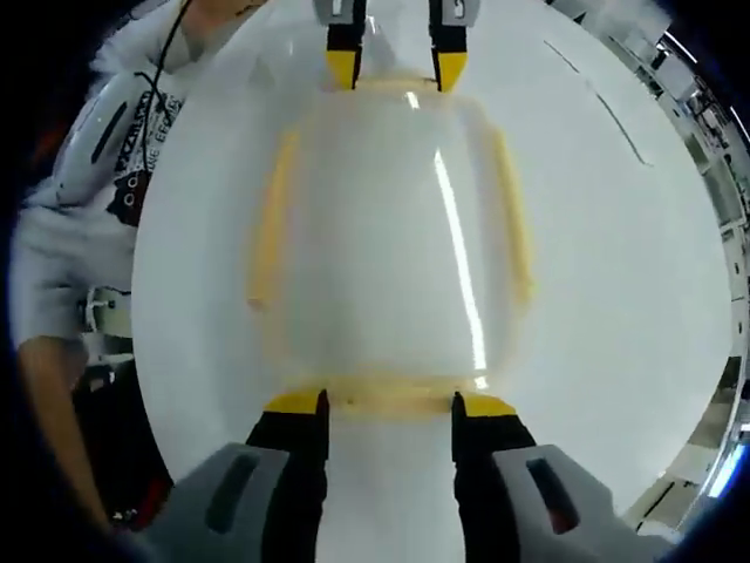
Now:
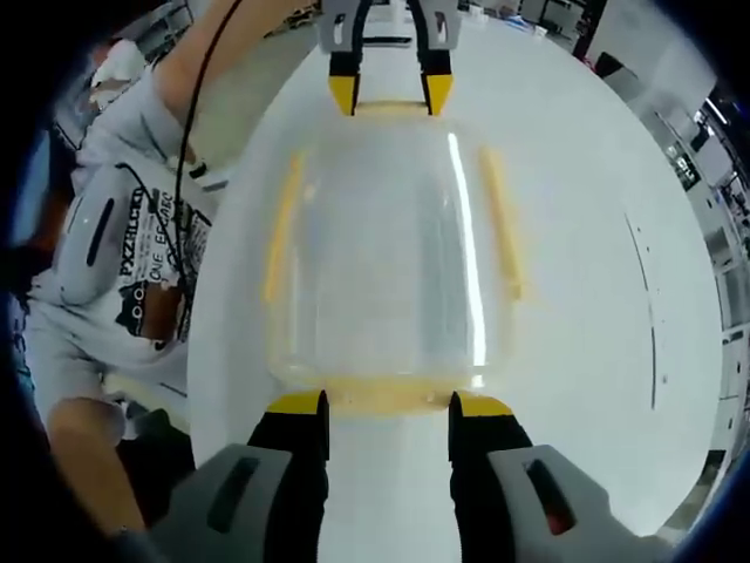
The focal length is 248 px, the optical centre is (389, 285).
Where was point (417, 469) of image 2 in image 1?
[401, 150]
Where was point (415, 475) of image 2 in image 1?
[400, 157]
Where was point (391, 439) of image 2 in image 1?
[362, 125]
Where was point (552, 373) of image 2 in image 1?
[516, 95]
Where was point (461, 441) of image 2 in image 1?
on the gripper
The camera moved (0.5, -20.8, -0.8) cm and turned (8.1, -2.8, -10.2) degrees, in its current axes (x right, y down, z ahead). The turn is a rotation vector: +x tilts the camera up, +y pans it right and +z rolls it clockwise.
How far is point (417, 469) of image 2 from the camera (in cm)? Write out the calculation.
In image 1: (401, 150)
Lens distortion: too large to triangulate
Depth ≈ 15.8 cm
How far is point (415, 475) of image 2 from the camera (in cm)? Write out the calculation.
In image 1: (400, 157)
Lens distortion: too large to triangulate
Depth ≈ 15.6 cm
